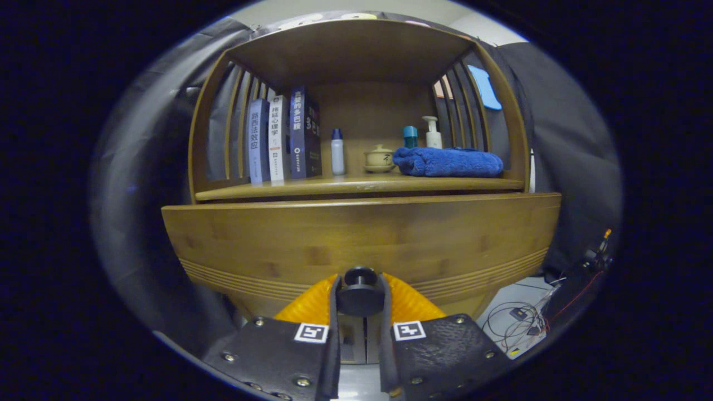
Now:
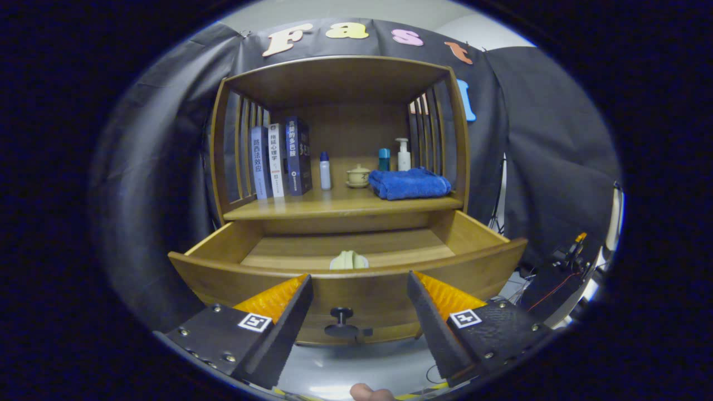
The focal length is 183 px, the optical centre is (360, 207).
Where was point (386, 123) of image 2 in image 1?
[409, 105]
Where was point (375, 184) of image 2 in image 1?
[404, 160]
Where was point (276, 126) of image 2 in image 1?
[280, 98]
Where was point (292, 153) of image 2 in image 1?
[296, 127]
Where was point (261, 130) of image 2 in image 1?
[262, 103]
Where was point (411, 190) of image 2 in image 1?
[459, 163]
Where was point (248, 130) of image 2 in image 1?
[246, 104]
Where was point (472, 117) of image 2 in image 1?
[497, 106]
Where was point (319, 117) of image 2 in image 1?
[332, 96]
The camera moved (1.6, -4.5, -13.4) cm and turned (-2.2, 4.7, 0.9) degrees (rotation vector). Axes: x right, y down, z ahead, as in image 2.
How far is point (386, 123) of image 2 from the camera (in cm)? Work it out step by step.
Same point in image 1: (409, 105)
Lens distortion: too large to triangulate
Depth ~ 62.1 cm
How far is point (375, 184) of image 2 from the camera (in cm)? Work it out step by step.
Same point in image 1: (404, 160)
Lens distortion: too large to triangulate
Depth ~ 44.8 cm
